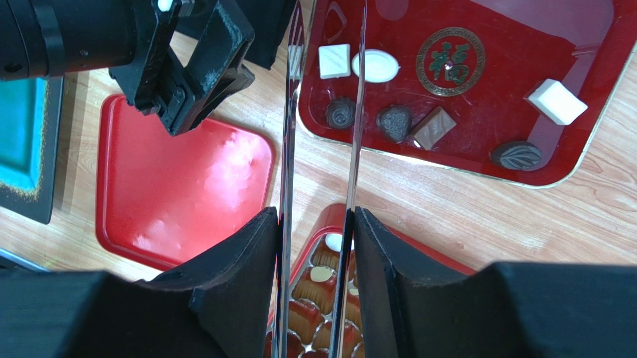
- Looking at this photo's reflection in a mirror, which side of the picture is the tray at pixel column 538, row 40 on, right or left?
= left
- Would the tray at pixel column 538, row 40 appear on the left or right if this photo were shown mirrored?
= left
